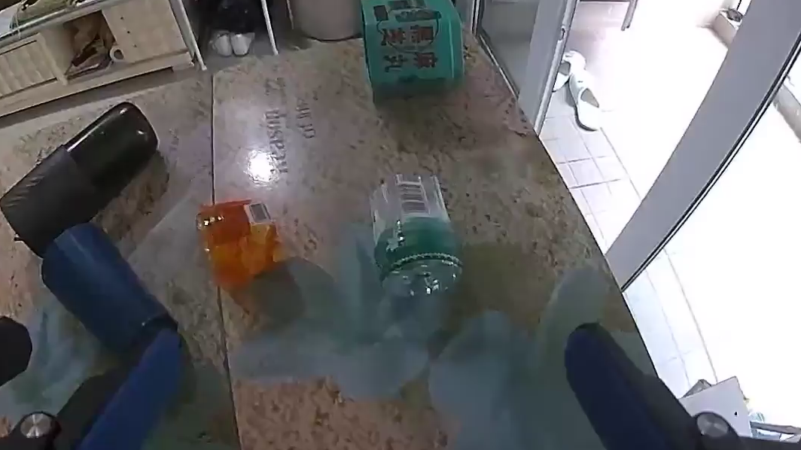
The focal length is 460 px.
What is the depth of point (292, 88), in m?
0.507
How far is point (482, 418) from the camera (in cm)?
30.0
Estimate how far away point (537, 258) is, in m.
0.373
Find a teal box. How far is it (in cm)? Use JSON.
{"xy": [413, 31], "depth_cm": 41.2}
